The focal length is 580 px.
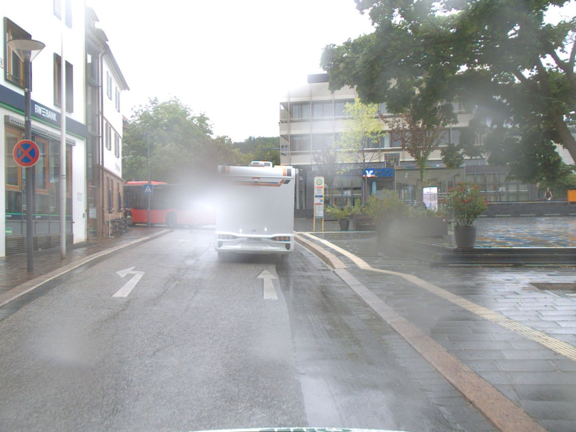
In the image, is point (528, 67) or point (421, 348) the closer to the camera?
point (421, 348)

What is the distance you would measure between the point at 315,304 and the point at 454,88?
5306 millimetres

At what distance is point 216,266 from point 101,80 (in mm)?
15995

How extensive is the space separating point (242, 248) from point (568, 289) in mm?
8393

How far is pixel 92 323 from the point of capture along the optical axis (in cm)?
776

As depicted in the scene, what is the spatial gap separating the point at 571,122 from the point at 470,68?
6.72ft

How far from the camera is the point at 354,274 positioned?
13547 millimetres

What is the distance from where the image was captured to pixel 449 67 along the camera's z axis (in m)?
11.0

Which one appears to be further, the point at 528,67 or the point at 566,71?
the point at 566,71

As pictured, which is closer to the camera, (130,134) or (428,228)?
(428,228)

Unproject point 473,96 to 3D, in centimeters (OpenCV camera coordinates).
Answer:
(394, -241, 1240)

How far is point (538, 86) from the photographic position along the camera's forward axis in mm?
10781

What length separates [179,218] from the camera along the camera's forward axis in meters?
38.9

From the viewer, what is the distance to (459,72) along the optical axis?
1296 cm

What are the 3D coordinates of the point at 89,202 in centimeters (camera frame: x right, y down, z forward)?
(-812, -54, 2362)

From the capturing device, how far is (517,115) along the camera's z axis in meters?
10.5

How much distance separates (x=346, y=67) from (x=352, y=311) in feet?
13.4

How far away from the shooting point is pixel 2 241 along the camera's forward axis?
54.8 feet

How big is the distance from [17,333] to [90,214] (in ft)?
57.1

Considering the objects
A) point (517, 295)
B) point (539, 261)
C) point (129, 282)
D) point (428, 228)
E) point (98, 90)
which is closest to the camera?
point (517, 295)

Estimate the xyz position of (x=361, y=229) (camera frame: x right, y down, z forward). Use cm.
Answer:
(422, 73, 3343)

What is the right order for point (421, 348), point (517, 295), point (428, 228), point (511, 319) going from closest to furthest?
point (421, 348) → point (511, 319) → point (517, 295) → point (428, 228)

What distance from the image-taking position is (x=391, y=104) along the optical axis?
13.5 meters
